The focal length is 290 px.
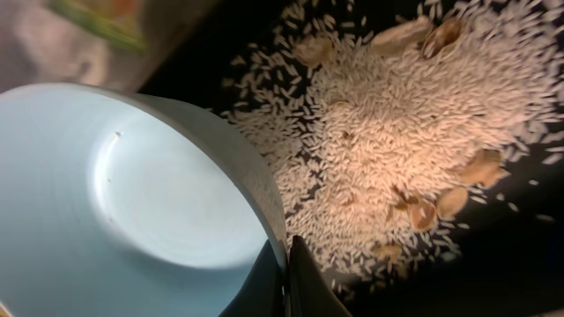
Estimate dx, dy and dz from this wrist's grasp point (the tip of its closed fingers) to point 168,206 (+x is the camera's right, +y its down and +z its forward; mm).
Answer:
(-52, -12, 40)

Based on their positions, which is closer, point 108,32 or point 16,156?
point 16,156

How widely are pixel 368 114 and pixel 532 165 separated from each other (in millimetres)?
80

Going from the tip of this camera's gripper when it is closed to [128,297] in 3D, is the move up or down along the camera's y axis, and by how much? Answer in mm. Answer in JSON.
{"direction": "down", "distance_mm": 29}

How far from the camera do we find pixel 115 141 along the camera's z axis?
0.414 ft

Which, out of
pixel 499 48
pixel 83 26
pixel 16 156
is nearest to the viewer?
pixel 16 156

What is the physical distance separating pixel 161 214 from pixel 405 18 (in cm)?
15.0

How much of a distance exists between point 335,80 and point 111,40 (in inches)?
5.19

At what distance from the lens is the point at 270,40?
6.33 inches

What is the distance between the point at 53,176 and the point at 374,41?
0.158 meters

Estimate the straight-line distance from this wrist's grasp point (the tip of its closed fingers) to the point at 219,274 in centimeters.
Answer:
5.4

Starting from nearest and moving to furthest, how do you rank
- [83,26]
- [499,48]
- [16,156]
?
[16,156], [499,48], [83,26]

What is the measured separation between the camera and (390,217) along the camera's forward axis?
0.161 metres

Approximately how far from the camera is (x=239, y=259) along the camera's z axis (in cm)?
13.5

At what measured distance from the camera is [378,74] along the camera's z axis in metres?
0.145

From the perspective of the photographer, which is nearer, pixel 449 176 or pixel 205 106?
pixel 449 176

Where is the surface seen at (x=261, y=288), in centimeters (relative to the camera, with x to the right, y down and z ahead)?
(-0.4, 2.9, 6.2)

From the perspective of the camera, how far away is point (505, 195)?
5.57 inches

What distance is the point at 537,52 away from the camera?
124 millimetres

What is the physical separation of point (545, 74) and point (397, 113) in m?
0.062

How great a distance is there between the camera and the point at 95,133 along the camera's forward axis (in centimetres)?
12.1

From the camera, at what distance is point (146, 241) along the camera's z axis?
0.140m

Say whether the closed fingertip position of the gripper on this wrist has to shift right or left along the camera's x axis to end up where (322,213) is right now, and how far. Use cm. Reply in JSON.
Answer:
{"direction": "right", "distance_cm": 2.6}

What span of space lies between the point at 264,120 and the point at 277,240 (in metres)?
0.105

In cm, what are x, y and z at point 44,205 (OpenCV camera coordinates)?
(-9.8, 2.0, 11.8)

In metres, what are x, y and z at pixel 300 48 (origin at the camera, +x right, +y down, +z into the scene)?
(0.012, -0.058, 0.154)
